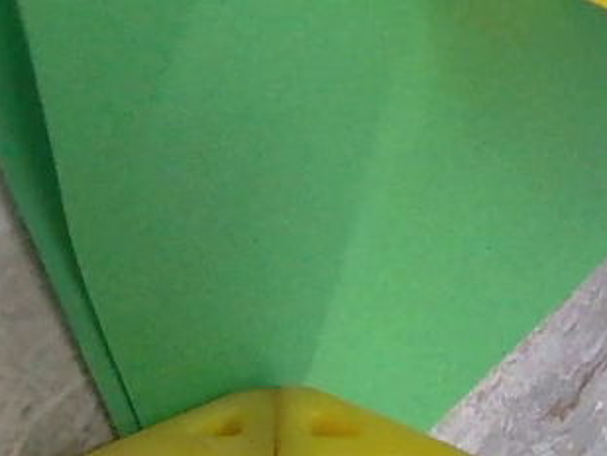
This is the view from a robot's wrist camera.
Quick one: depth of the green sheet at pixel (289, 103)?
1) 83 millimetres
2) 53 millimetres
1)
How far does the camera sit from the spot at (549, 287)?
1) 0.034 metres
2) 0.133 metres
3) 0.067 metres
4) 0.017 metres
2)
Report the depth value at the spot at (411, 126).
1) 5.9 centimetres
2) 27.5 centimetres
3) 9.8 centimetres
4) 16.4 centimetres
3)
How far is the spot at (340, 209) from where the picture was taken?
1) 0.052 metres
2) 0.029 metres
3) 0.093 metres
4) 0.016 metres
3)
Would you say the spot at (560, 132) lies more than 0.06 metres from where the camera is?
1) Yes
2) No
1)
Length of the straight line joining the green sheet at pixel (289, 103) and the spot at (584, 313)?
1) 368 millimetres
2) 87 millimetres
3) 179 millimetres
2)
